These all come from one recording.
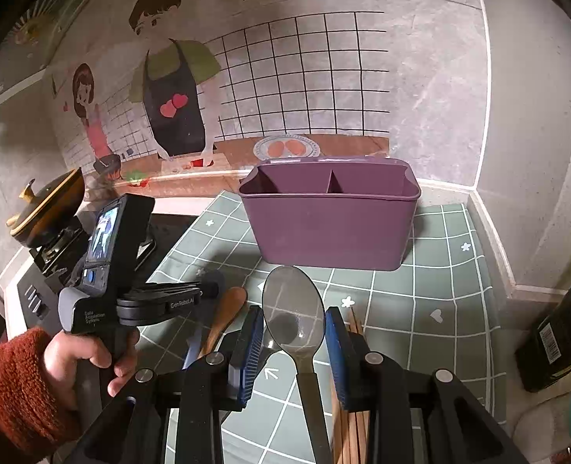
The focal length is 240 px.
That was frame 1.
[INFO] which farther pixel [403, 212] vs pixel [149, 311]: pixel [403, 212]
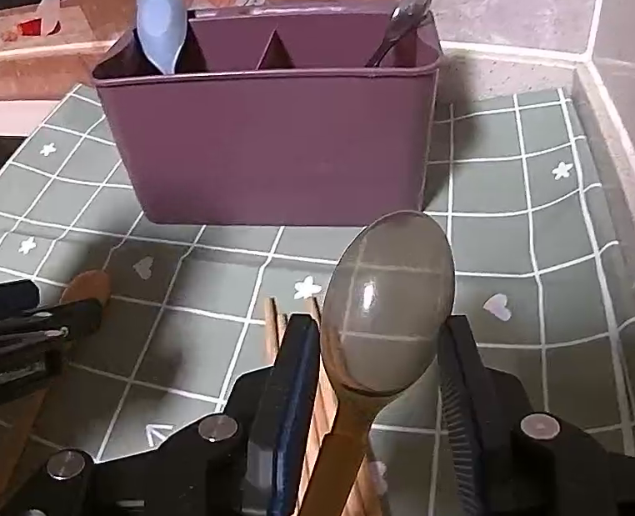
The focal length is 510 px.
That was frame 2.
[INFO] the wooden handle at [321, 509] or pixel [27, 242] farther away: pixel [27, 242]
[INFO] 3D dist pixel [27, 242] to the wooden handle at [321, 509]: 11.4 inches
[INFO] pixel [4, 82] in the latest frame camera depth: 18.3 inches
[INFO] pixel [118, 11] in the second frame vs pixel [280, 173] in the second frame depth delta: 4.5 inches
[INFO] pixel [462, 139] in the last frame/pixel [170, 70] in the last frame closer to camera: pixel [170, 70] in the last frame
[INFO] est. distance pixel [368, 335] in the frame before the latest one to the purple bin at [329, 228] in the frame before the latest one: 4.6 inches
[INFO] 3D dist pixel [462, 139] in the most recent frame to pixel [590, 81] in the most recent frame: 4.2 inches
